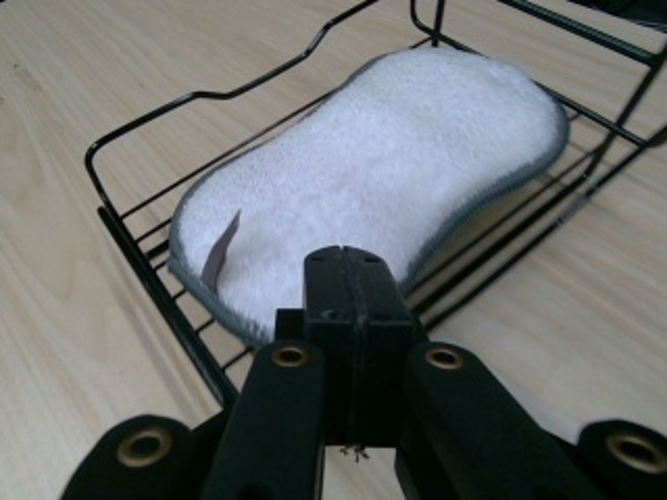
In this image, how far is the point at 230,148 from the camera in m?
0.256

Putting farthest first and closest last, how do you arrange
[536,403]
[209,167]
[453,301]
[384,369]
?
[209,167]
[453,301]
[536,403]
[384,369]

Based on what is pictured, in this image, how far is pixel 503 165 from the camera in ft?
0.561

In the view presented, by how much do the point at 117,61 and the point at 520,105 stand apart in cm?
27.4

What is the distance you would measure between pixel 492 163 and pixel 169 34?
0.897 feet

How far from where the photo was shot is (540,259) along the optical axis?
204 millimetres

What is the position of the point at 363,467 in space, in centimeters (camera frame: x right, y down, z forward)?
(1.0, 7.7, 16.0)

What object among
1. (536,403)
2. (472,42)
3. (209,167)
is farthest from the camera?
(472,42)

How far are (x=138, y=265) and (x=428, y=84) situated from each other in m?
0.137

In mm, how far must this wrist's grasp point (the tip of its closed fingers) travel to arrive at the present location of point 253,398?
55

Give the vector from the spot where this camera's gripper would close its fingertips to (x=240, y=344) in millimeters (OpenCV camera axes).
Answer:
(-38, 33, 76)

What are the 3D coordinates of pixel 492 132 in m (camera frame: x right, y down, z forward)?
(0.060, -0.045, 0.178)

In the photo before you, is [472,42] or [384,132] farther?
[472,42]

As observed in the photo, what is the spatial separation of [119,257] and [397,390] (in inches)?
7.19

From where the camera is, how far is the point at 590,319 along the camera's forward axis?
0.617 feet

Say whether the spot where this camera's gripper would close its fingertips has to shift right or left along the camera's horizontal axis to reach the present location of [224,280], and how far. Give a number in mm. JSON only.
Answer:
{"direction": "left", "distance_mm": 35}

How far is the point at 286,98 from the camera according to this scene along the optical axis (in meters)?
0.278

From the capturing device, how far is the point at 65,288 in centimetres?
20.8

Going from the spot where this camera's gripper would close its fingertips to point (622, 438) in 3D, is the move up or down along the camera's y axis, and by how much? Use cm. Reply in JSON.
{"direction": "down", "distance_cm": 1.6}

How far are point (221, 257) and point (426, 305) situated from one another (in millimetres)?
91

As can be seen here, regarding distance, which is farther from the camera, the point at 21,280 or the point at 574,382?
the point at 21,280

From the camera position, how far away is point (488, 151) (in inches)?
6.83

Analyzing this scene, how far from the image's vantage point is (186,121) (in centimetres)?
27.1

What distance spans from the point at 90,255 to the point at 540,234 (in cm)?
21.5

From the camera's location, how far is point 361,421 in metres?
0.079

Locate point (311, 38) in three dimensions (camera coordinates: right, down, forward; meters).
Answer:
(-0.016, -0.147, 0.313)
